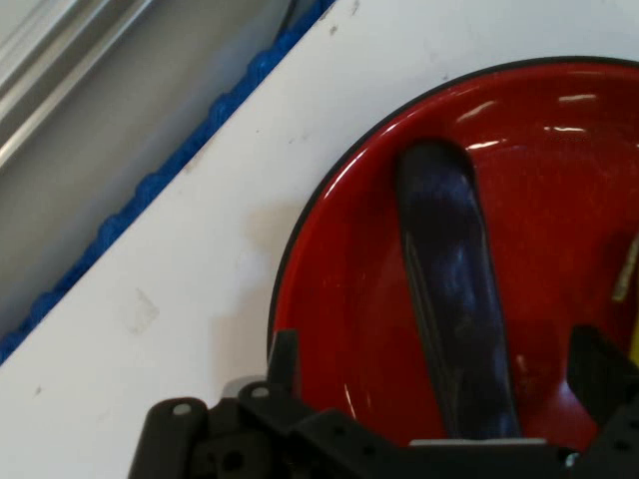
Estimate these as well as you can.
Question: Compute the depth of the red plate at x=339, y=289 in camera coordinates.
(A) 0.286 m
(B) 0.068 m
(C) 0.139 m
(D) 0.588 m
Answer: A

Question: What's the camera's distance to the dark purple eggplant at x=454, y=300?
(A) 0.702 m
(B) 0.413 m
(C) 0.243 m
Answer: C

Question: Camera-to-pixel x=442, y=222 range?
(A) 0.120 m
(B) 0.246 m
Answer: B

